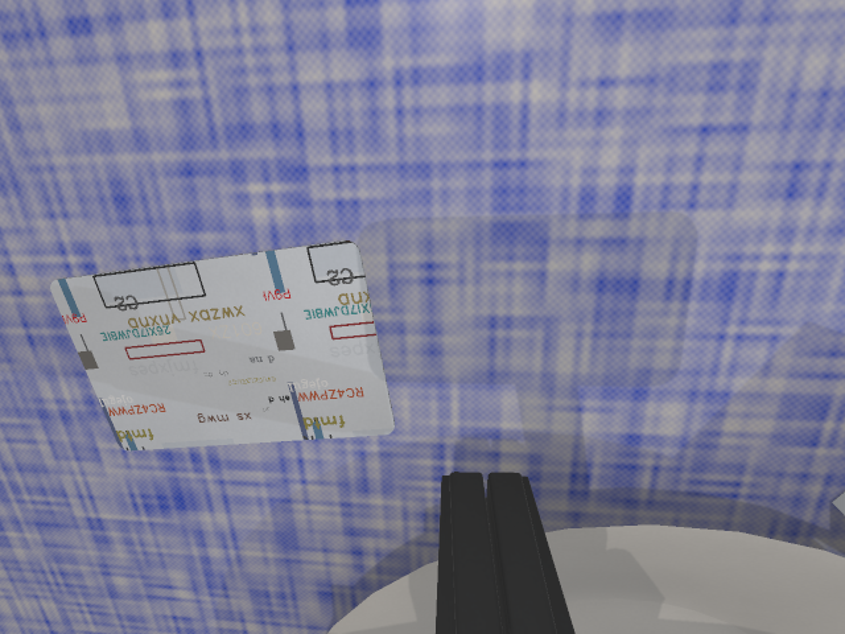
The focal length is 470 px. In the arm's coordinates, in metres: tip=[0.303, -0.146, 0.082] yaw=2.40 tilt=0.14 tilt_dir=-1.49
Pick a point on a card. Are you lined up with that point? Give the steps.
Card: at (233, 349)
Where the gripper would land: (483, 435)
Gap right in the picture ≈ -0.066 m
Gap up in the picture ≈ 0.022 m
Picture right, in the arm's axes = (cos(yaw), sin(yaw)) = (cos(2.40), sin(2.40)) = (-0.737, 0.675)
Picture up, in the arm's axes = (-sin(yaw), cos(yaw)) = (-0.675, -0.737)
Move = gap right × picture right + gap up × picture up = -0.066 × (-0.737, 0.675) + 0.022 × (-0.675, -0.737) = (0.034, -0.061) m
Goal = tip + move = (0.303, -0.146) + (0.034, -0.061) = (0.337, -0.207) m
Distance to move = √(0.034² + (-0.061)²) = 0.070 m
Lined up (within 0.02 m)? 0.070 ≥ 0.02, so no
